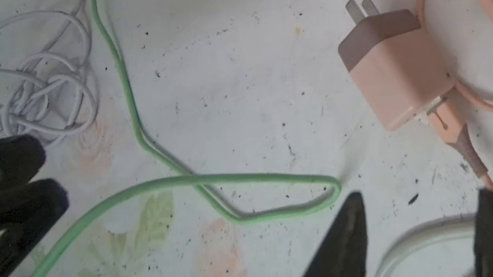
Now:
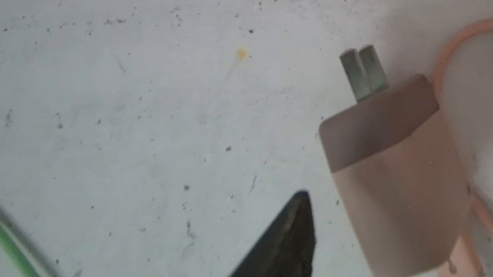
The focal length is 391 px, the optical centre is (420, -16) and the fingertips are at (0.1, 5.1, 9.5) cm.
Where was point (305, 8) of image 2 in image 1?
out of view
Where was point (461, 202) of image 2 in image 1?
[440, 80]
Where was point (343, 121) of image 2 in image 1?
[350, 39]
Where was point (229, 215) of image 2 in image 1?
[312, 135]
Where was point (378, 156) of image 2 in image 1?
[370, 52]
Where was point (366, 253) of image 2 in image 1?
[377, 116]
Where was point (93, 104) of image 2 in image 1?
[220, 87]
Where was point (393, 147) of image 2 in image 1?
[378, 44]
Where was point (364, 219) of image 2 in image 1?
[371, 95]
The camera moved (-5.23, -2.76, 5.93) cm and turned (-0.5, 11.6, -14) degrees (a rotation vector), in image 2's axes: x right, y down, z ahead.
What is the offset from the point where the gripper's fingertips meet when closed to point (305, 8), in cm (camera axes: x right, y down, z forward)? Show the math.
Same point in image 1: out of view, so can't triangulate
Estimated depth: about 16.4 cm
Right of the camera = (x - centre x) * depth / focal length = (305 - 420) * 16.4 / 391 = -4.8 cm
Down from the camera = (y - centre y) * depth / focal length = (8 - (-16)) * 16.4 / 391 = 1.0 cm
From the fingertips = (right, down, depth) - fingertips = (-4.8, 1.0, 16.4) - (0.1, 5.1, 9.5) = (-4.9, -4.1, 6.9) cm
Between the fingers? no
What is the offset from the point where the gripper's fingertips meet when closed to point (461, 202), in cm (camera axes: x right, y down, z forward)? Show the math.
Same point in image 1: (440, 80)
Lens distortion: small
Corrected for the turn = (440, 80) rotated by (0.5, -11.6, 14) degrees = (337, 70)
Disparity in y = 70 - 202 = -132 px
Pixels from centre = 70 - (-16) = 86 px
Depth = (focal length * move down - pixels from centre * move ahead) / disparity = (391 * (-2.76) - 86 * 5.93) / (-132) = (-1079.16 - 509.98) / (-132) = -1589.14 / (-132) = 12.0 cm
Right of the camera: about 1.3 cm
Down from the camera: about 6.2 cm
From the fingertips = (right, down, depth) - fingertips = (1.3, 6.2, 12.0) - (0.1, 5.1, 9.5) = (1.2, 1.1, 2.5) cm
Between the fingers? no
